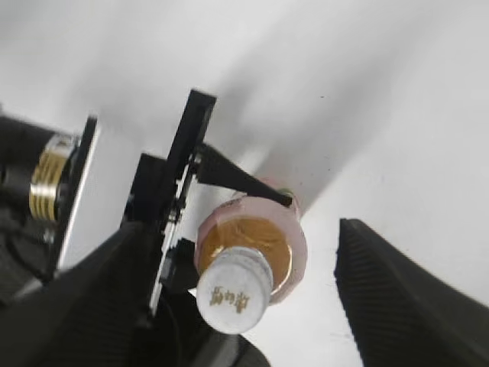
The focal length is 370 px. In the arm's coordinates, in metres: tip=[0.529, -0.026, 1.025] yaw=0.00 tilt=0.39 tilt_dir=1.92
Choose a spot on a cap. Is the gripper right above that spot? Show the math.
Cap: at (233, 296)
Going straight down, the gripper lands at: (261, 207)
Gap right in the image ≈ -0.007 m
Gap up in the image ≈ -0.027 m
Image right, in the arm's axes = (cos(yaw), sin(yaw)) = (cos(0.00), sin(0.00)) = (1.000, 0.000)
Image up, in the arm's axes = (-sin(yaw), cos(yaw)) = (0.000, 1.000)
Move = gap right · image right + gap up · image up = -0.007 · (1.000, 0.000) + (-0.027) · (0.000, 1.000) = (-0.007, -0.027) m
Goal = tip + move = (0.529, -0.026) + (-0.007, -0.027) = (0.522, -0.053) m
Length of the move = √((-0.007)² + (-0.027)²) = 0.028 m
Lined up (within 0.02 m)? 0.028 ≥ 0.02, so no
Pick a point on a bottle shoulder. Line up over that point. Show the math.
Bottle shoulder: at (260, 240)
Going straight down, the gripper lands at: (261, 207)
Gap right in the image ≈ 0.000 m
Gap up in the image ≈ -0.015 m
Image right, in the arm's axes = (cos(yaw), sin(yaw)) = (cos(0.00), sin(0.00)) = (1.000, 0.000)
Image up, in the arm's axes = (-sin(yaw), cos(yaw)) = (0.000, 1.000)
Move = gap right · image right + gap up · image up = 0.000 · (1.000, 0.000) + (-0.015) · (0.000, 1.000) = (0.000, -0.015) m
Goal = tip + move = (0.529, -0.026) + (0.000, -0.015) = (0.529, -0.041) m
Length of the move = √(0.000² + (-0.015)²) = 0.015 m
Lined up to begin with (within 0.02 m)? 0.015 < 0.02, so yes
